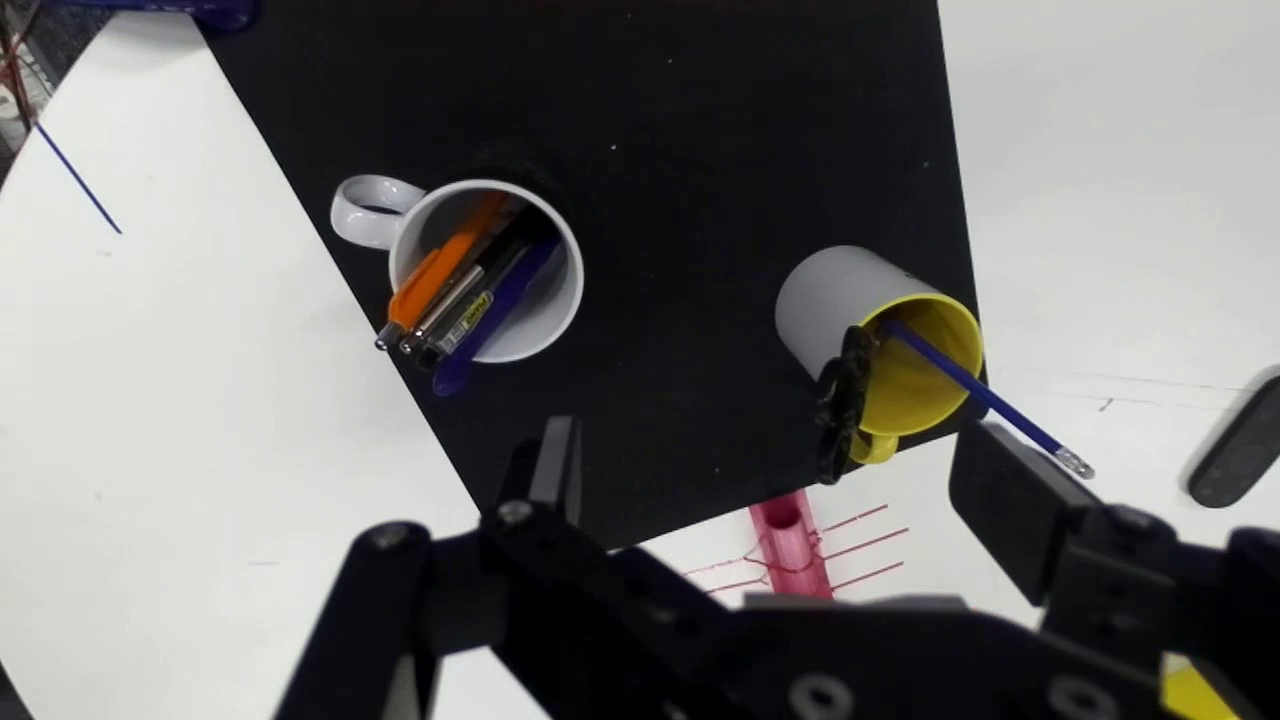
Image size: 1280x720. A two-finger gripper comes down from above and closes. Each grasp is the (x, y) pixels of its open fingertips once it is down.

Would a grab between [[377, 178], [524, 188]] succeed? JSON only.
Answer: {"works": false, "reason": "finger_hits_object"}

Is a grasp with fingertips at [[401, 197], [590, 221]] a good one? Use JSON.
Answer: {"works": true}

